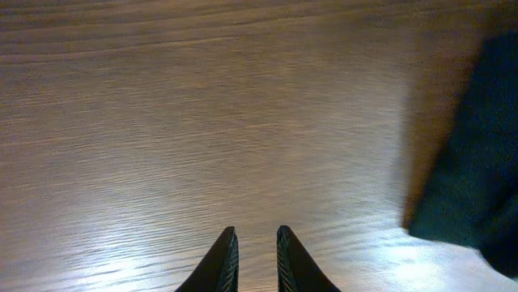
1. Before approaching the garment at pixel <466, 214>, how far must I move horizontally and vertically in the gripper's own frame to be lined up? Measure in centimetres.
15.1 centimetres to the right, then 5.5 centimetres down
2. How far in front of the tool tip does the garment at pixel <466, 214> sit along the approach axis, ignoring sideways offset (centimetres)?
~7.8 centimetres
